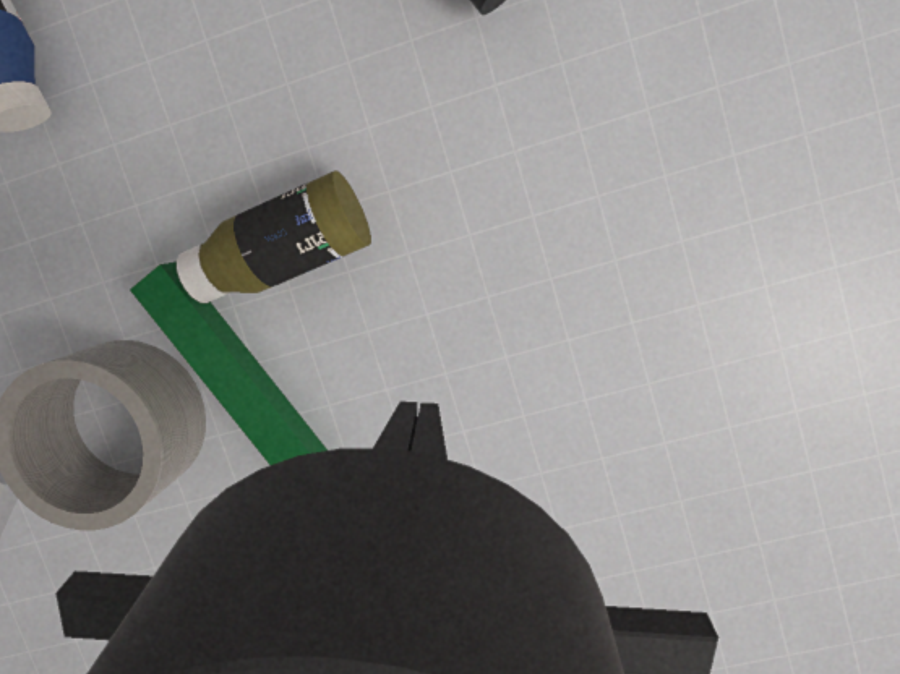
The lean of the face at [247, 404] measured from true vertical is 90 degrees.
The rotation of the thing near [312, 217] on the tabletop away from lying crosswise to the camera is 23 degrees.
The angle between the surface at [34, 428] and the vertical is 0 degrees.
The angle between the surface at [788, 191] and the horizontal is 0 degrees.
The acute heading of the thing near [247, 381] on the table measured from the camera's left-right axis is 53 degrees.
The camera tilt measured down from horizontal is 77 degrees.
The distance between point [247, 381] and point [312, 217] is 4.2 inches.
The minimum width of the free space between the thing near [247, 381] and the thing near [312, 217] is 0.4 inches.
